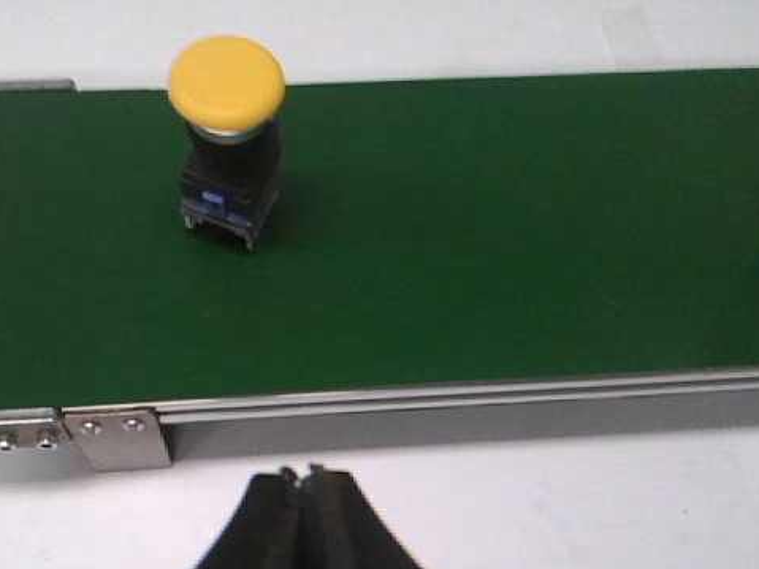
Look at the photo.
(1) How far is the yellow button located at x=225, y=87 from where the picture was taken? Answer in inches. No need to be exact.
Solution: 10 inches
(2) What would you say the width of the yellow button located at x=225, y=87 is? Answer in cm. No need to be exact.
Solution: 4 centimetres
